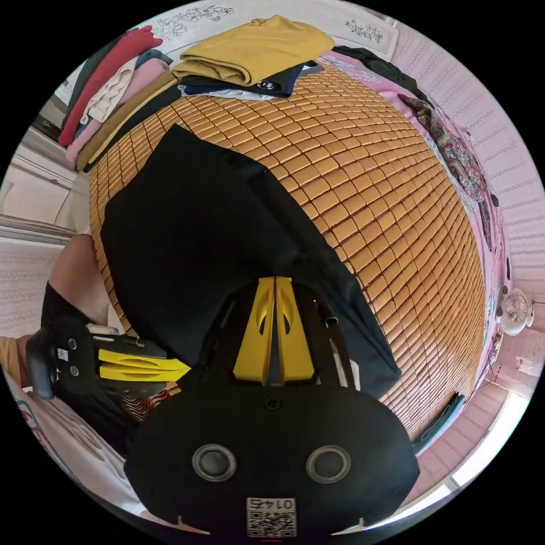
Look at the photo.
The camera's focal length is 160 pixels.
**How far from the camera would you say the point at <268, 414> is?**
About 1.6 inches from the camera.

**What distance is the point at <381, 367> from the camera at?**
Close to 8.1 inches.

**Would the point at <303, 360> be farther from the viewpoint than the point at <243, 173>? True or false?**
False.

